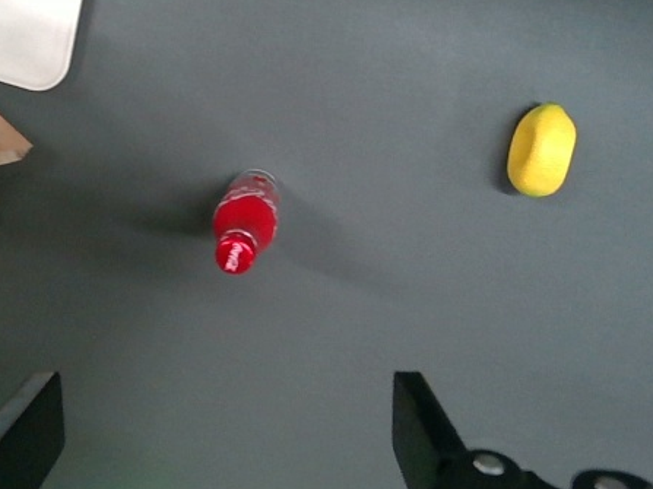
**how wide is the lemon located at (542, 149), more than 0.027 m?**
yes

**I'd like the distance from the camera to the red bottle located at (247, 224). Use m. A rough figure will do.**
0.42 m

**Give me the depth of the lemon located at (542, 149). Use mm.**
497 mm

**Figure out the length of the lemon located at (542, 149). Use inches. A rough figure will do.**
3 in

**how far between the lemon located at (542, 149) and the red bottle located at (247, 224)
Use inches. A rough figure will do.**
11 in

